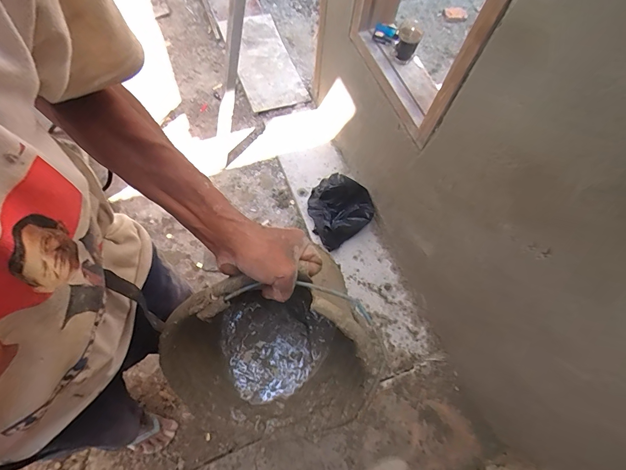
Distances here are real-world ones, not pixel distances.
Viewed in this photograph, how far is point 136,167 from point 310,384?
42.8 centimetres

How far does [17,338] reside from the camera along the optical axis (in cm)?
24.8

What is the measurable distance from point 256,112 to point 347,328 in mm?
1591

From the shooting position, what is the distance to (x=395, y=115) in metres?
1.109

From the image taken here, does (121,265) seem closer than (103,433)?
Yes

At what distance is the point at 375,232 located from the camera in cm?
155.1

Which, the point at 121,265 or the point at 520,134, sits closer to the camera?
the point at 121,265

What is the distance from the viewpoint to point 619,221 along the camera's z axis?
57.5 cm

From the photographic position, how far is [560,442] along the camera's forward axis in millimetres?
876

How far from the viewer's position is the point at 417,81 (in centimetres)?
108.8

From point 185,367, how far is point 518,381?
0.910 meters

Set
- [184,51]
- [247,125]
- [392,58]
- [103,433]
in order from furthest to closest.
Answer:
1. [184,51]
2. [247,125]
3. [392,58]
4. [103,433]

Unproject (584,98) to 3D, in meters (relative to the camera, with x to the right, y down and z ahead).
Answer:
(0.453, -0.227, 0.575)

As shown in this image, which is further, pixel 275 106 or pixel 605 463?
pixel 275 106

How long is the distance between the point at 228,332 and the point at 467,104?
731 mm

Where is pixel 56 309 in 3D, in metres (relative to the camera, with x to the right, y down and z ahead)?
(-0.187, 0.054, 0.251)

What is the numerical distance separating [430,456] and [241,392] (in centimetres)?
95.2

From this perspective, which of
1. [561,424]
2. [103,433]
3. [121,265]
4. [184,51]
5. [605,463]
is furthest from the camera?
[184,51]

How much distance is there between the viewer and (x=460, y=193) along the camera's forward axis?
37.41 inches

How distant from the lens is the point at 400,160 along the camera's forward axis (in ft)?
3.938

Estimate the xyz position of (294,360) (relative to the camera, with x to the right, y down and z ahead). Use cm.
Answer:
(-3.3, 21.9, 60.4)

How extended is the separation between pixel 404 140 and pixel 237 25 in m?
0.633

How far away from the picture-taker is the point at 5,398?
0.263 metres
